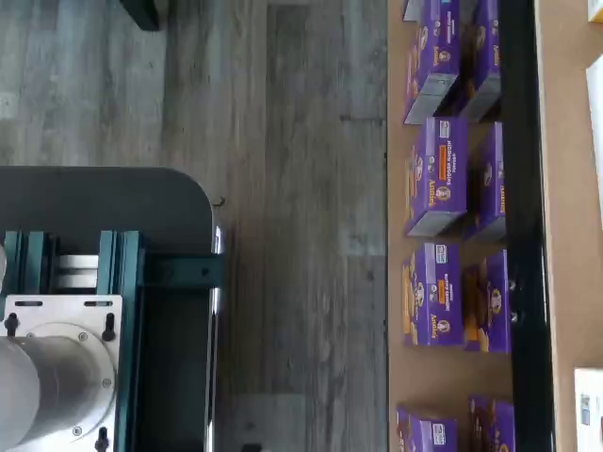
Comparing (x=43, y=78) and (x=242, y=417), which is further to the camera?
(x=43, y=78)

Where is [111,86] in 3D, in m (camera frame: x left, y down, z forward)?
(0.381, -0.289, 1.099)

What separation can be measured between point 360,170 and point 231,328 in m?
0.37

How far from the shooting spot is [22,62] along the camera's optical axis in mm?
1111

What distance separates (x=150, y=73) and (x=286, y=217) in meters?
0.39

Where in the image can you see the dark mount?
(132, 325)

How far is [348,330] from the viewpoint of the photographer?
3.323 feet

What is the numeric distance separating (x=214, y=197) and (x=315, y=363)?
357mm

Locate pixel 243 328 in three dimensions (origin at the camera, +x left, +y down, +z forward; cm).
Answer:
(11.9, 16.5, 102.0)

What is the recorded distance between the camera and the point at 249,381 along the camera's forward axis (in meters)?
1.00

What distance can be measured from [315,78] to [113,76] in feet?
1.27

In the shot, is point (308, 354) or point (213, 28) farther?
point (213, 28)

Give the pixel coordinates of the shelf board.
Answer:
(565, 236)

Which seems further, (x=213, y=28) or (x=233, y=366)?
(x=213, y=28)

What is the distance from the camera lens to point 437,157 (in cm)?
74.9

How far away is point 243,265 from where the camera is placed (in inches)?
40.86

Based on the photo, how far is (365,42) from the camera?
1.10 m

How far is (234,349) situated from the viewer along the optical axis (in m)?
1.01

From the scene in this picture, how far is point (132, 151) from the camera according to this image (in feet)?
3.54
